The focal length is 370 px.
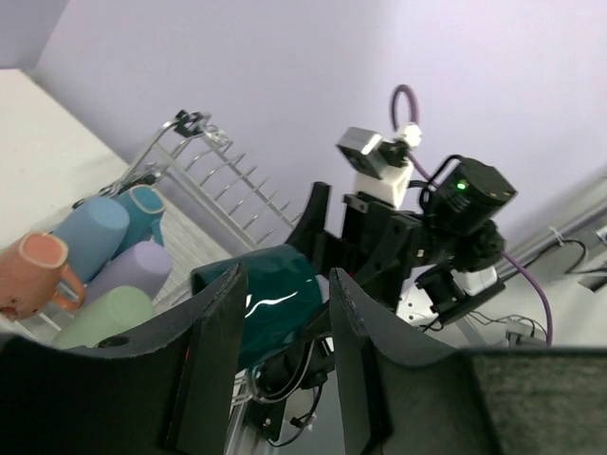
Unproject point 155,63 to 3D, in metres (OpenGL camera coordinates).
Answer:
(-0.295, 0.336, -0.739)

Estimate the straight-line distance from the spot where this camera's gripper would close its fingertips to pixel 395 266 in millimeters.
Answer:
169

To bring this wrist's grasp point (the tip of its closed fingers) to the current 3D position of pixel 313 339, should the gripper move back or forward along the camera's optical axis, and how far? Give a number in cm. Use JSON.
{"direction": "forward", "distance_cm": 14.4}

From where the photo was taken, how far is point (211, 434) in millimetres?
94

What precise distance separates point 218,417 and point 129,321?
1.038 ft

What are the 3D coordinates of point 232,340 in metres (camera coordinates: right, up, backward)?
(-0.022, -0.036, -0.119)

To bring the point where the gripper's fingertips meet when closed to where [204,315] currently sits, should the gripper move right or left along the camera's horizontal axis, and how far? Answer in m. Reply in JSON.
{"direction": "left", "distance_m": 0.019}

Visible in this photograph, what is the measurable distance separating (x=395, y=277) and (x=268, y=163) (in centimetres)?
55.1

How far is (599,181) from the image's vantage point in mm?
753

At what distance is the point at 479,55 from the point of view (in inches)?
26.59

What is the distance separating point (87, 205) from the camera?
439mm

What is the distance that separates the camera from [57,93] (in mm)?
790

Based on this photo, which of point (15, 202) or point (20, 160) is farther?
point (20, 160)

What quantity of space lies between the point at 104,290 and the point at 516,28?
0.784 m

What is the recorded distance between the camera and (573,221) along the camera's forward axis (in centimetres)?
75.2

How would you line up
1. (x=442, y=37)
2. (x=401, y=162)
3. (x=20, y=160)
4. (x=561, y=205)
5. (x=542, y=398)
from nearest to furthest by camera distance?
(x=542, y=398) → (x=401, y=162) → (x=20, y=160) → (x=442, y=37) → (x=561, y=205)

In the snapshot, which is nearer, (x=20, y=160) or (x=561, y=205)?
(x=20, y=160)

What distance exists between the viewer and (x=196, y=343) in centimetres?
8.0

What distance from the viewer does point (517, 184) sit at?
0.774 meters

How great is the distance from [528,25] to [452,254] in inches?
20.57

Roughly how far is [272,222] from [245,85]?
298 mm

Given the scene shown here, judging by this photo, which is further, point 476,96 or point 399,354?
point 476,96

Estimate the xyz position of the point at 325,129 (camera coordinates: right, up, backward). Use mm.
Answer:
(48, 205, -757)

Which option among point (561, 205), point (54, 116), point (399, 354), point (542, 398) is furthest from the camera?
point (561, 205)

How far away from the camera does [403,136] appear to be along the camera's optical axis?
31.2 centimetres

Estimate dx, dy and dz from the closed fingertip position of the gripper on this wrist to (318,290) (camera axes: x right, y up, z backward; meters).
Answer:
(0.019, -0.030, -0.146)

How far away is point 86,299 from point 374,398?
479 mm
